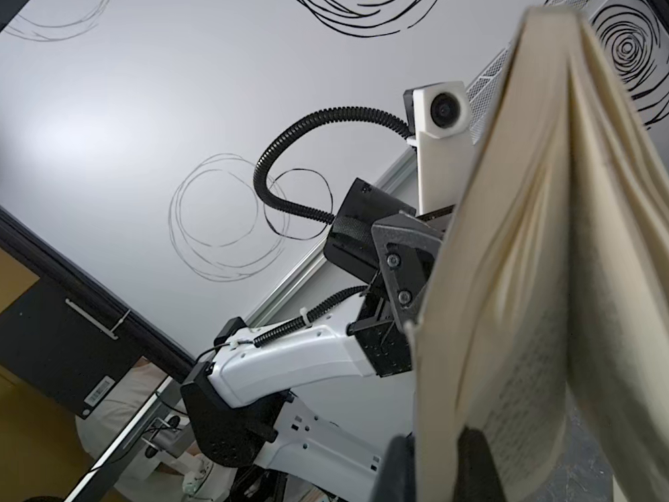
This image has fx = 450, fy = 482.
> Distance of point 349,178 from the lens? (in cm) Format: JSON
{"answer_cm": 79}
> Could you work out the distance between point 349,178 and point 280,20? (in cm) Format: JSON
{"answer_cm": 26}
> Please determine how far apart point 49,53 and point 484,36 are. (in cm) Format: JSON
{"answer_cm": 67}
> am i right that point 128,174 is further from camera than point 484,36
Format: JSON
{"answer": true}
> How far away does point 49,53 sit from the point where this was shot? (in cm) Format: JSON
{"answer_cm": 76}
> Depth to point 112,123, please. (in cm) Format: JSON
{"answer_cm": 79}
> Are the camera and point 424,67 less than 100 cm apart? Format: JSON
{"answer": true}
